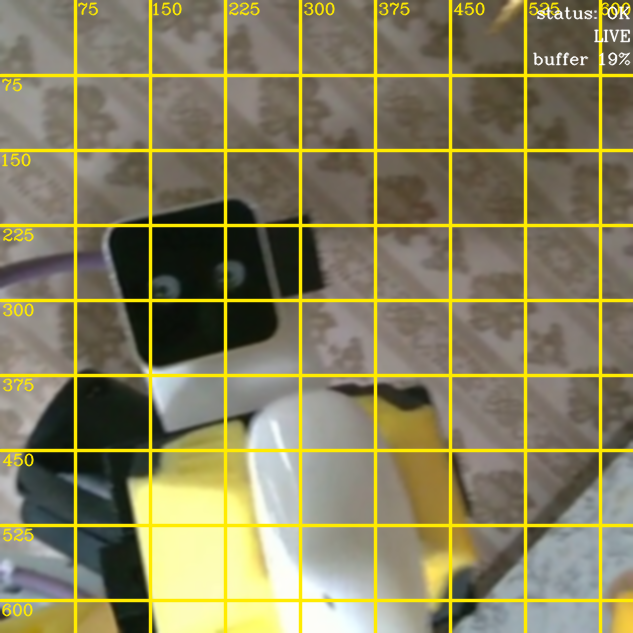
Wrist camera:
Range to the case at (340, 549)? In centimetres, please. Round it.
10

